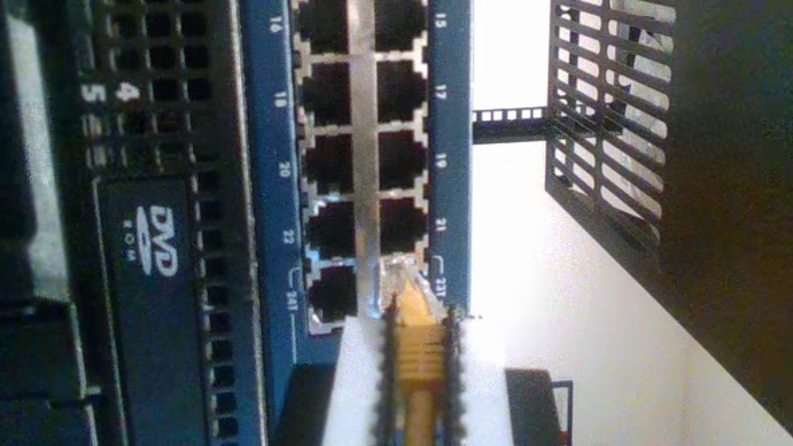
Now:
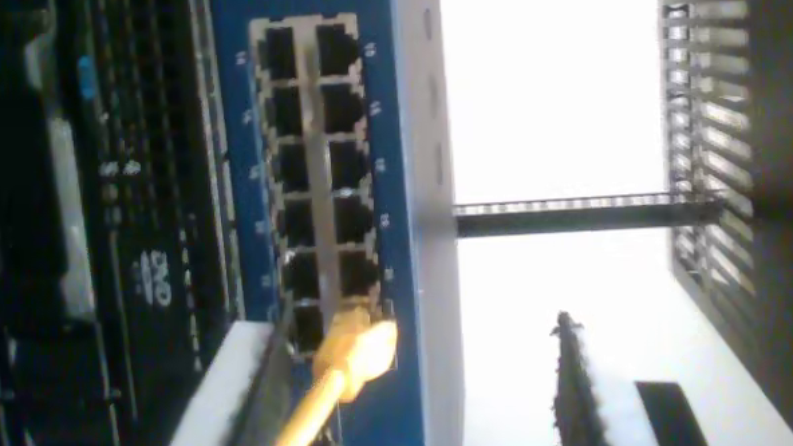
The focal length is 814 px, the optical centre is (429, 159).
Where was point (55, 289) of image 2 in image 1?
[14, 259]
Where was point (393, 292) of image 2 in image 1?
[443, 246]
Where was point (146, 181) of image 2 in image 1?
[146, 109]
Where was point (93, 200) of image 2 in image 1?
[69, 136]
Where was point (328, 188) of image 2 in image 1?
[374, 118]
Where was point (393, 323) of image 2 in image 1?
[441, 282]
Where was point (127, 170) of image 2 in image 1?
[120, 95]
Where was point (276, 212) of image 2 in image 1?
[304, 151]
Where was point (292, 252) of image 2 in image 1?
[322, 201]
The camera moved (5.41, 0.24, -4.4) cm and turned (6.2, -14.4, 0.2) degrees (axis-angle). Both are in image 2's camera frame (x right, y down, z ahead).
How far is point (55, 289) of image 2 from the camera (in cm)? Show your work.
Match in image 1: (14, 259)
Lens distortion: small
Without the rotation = (14, 259) rotated by (-6.2, 14.4, -0.2) degrees = (242, 338)
Disparity in x = 242 − 55 = 187 px
Pixels from centre = 242 − 429 = -187 px
Depth = (focal length × move right − pixels from centre × move ahead) / disparity = (814 × 5.41 − (-187) × (-4.4)) / 187 = (4403.74 − 822.8) / 187 = 3580.94 / 187 = 19.1 cm
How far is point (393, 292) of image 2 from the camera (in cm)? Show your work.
Match in image 1: (443, 246)
Lens distortion: small
Without the rotation = (443, 246) rotated by (-6.2, 14.4, -0.2) degrees = (656, 342)
Disparity in x = 656 − 393 = 263 px
Pixels from centre = 656 − 429 = 227 px
Depth = (focal length × move right − pixels from centre × move ahead) / disparity = (814 × 5.41 − 227 × (-4.4)) / 263 = (4403.74 − (-998.8)) / 263 = 5402.54 / 263 = 20.5 cm
